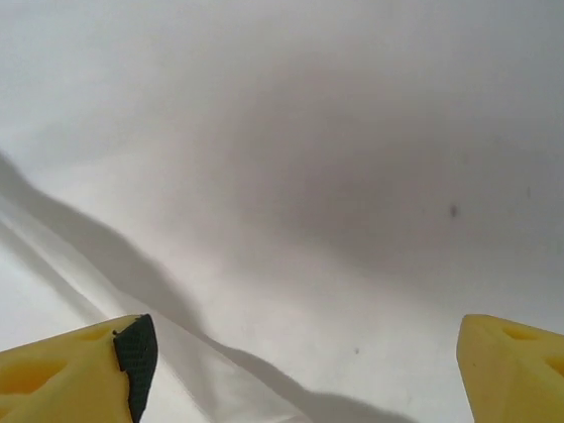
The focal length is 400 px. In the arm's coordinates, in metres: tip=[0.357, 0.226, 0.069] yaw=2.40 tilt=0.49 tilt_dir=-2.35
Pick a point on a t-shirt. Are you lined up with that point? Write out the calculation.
T-shirt: pixel (334, 141)
Where the gripper would land: (303, 283)
Error right in the picture ≈ 0.013 m
Error up in the picture ≈ 0.054 m
Picture right, in the arm's axes = (cos(yaw), sin(yaw)) = (cos(2.40), sin(2.40)) = (-0.737, 0.675)
Picture up, in the arm's axes = (-sin(yaw), cos(yaw)) = (-0.675, -0.737)
Move = error right × picture right + error up × picture up = 0.013 × (-0.737, 0.675) + 0.054 × (-0.675, -0.737) = (-0.046, -0.031) m
Goal = tip + move = (0.357, 0.226) + (-0.046, -0.031) = (0.311, 0.195) m
Distance to move = √((-0.046)² + (-0.031)²) = 0.055 m
Lined up (within 0.02 m)? 0.055 ≥ 0.02, so no
